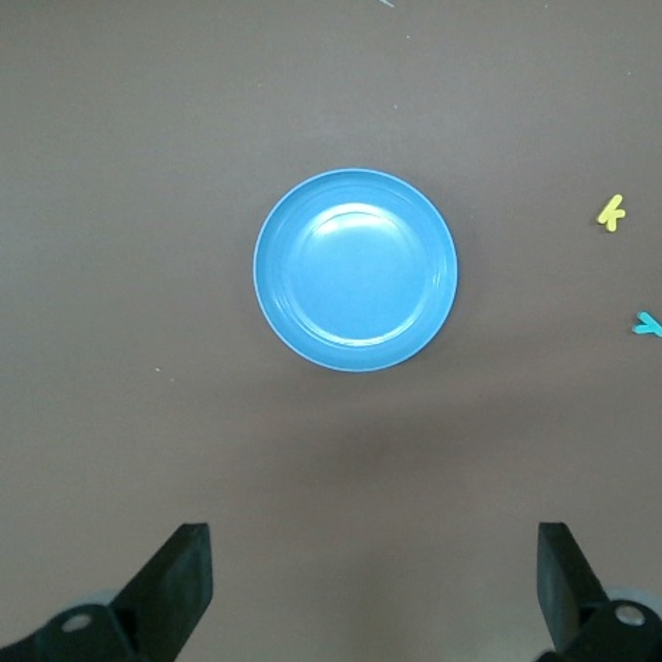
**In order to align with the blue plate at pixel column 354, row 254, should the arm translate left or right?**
left

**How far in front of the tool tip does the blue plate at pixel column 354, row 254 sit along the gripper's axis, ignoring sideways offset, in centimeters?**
40.2 cm

